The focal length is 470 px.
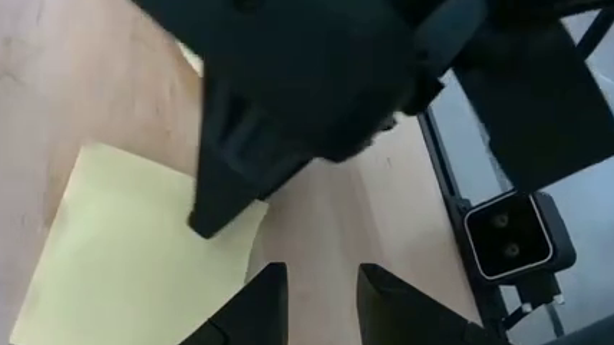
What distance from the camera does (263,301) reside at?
0.267ft

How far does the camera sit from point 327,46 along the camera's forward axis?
75 millimetres

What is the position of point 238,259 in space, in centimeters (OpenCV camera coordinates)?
(-2.9, 3.7, 19.6)

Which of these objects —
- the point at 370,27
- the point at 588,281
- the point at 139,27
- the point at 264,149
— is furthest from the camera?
the point at 588,281

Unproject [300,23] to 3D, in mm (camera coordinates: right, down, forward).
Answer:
(-1, -24, 76)

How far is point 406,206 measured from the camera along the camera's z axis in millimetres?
281

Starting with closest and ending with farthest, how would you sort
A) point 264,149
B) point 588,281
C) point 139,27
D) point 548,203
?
point 264,149 < point 139,27 < point 548,203 < point 588,281

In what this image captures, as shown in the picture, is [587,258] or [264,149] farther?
[587,258]

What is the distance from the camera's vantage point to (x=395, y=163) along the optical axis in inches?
11.57

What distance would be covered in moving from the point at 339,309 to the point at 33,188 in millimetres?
138

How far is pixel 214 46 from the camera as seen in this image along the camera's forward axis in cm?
8.2

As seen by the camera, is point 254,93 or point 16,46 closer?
point 254,93

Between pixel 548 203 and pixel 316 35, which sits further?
pixel 548 203

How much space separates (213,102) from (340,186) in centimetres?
12.0

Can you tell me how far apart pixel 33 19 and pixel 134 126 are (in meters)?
0.063

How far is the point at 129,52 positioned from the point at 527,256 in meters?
0.230

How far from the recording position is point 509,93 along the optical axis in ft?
0.479

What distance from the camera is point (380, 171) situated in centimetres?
28.2

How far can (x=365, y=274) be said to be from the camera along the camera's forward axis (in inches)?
3.94

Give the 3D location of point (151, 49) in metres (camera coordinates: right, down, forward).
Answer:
(-0.076, -0.060, 0.226)

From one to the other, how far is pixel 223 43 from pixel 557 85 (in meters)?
0.107

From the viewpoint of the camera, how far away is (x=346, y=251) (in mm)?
235
